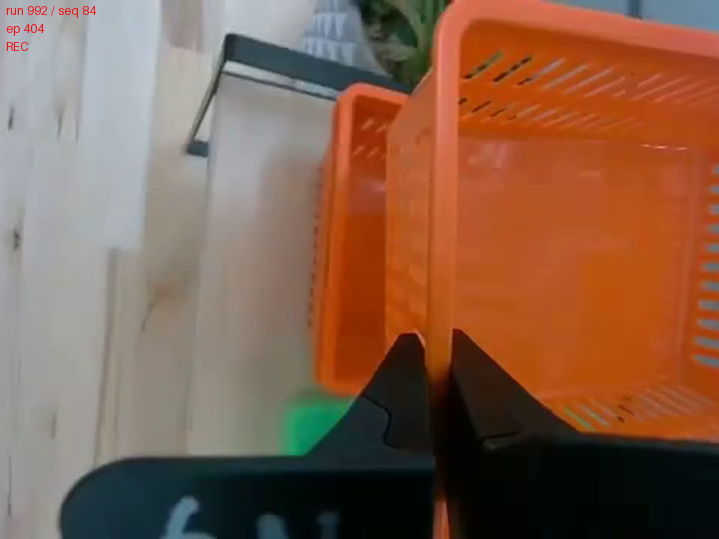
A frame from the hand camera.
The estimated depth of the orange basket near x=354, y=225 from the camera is 0.197 meters.
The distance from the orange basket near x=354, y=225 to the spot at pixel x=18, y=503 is 0.298 meters.
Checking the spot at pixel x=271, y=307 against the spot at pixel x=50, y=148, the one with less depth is the spot at pixel x=271, y=307.
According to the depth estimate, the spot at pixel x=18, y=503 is 0.310 meters from the camera.
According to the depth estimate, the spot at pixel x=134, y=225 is 0.341 meters from the camera.
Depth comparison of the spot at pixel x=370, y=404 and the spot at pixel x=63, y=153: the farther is the spot at pixel x=63, y=153.
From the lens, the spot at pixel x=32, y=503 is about 0.312 meters away.
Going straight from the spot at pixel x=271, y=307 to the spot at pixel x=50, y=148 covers 0.208 meters.
